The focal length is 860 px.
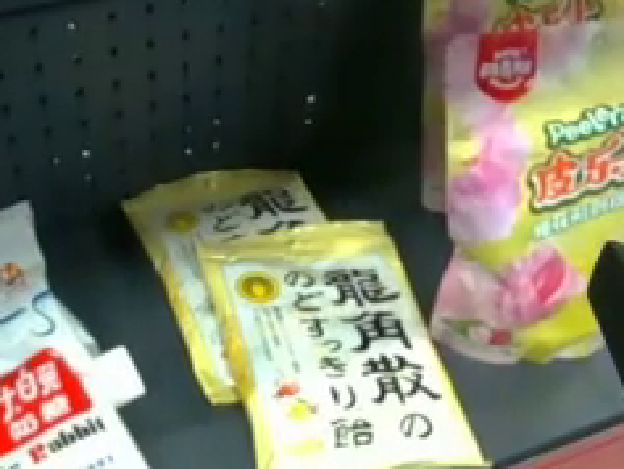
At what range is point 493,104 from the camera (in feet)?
1.548

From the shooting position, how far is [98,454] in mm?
434

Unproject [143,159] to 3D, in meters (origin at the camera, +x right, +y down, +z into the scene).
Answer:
(-0.118, -0.052, 0.598)

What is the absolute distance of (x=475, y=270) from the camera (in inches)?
20.30

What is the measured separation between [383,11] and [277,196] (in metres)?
0.145

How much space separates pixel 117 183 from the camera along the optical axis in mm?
599

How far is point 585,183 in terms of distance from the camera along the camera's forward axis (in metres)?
0.500

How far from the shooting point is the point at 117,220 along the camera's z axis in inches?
23.81

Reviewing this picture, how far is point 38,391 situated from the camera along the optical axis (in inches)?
17.39

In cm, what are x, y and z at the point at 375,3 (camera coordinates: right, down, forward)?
(4.1, -15.5, 61.1)

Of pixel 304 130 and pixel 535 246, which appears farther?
pixel 304 130

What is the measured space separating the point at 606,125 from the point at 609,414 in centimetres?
17.6

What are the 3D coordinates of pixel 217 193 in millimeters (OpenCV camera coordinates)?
(-69, -28, 616)

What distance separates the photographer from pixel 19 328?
466 mm

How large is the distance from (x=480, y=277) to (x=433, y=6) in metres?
0.185

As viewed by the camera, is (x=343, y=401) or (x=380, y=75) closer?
(x=343, y=401)

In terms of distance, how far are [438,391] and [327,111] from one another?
238 mm

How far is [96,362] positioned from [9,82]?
0.596 feet

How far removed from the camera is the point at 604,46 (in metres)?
0.484

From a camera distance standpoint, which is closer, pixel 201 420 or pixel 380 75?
pixel 201 420

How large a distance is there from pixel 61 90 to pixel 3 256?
0.372 ft
